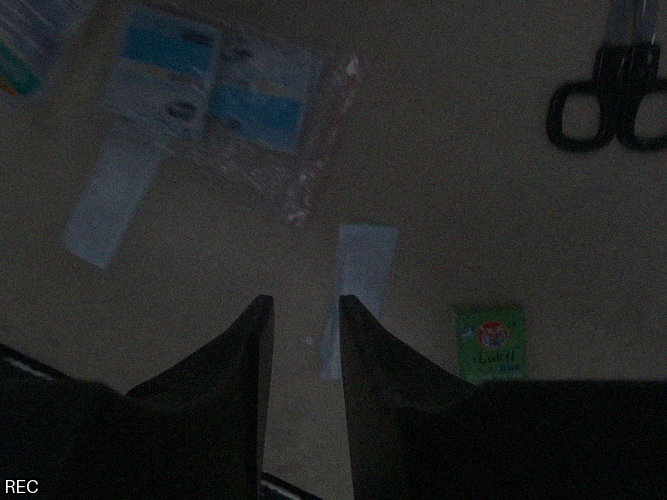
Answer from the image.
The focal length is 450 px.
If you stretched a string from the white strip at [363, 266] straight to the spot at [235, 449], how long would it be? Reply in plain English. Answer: About 0.180 m, straight-line.
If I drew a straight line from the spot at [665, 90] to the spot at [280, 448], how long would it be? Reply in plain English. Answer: I'd say 0.278 m.
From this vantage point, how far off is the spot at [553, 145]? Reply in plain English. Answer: Its depth is about 0.225 m.
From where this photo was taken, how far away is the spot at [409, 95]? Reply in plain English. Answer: Looks like 0.225 m.
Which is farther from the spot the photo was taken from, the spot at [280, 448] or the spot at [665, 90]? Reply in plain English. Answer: The spot at [280, 448] is further away.
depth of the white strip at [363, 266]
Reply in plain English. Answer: It's 0.247 m away.
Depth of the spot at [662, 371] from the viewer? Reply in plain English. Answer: Roughly 0.247 m from the viewpoint.
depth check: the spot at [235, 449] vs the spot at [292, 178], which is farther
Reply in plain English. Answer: The spot at [292, 178] lies farther out.
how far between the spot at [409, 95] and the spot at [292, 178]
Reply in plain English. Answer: I'd say 0.071 m.
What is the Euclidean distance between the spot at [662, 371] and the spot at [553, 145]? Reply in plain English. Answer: Roughly 0.136 m in a straight line.
